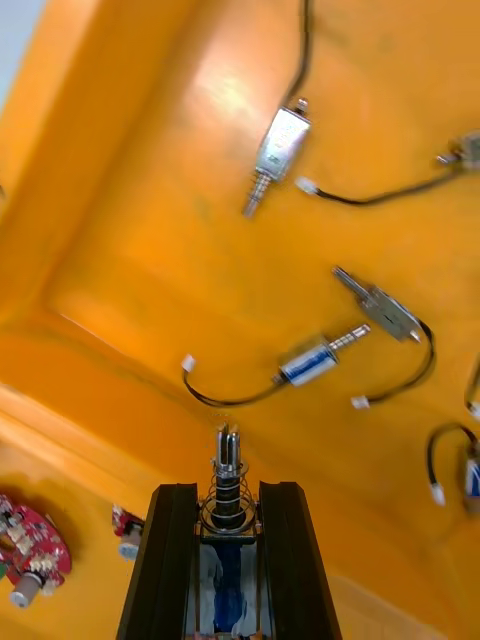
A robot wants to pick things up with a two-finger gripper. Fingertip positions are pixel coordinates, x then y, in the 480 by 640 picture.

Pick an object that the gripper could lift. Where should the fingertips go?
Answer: [[235, 148], [301, 185]]

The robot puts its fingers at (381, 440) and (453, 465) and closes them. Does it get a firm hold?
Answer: Yes

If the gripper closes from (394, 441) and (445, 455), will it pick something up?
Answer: Yes

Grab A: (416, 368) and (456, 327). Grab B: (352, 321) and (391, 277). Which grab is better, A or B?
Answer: B

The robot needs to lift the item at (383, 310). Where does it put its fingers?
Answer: [[346, 322], [394, 271]]

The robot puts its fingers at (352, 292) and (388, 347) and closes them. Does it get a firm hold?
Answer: No

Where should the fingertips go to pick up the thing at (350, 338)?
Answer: [[305, 324], [337, 375]]

